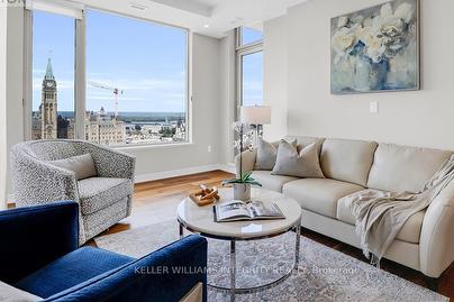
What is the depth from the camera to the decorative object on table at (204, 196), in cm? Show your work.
Edge pixels: (189, 196), (219, 196)
Actual size across the line of sight ~ 23.5 cm
Size in pixels = 219 - 189 = 30 px
Focal length ~ 280 px
Depth = focal length * actual size / size in pixels = 280 * 23.5 / 30 = 219.3 cm
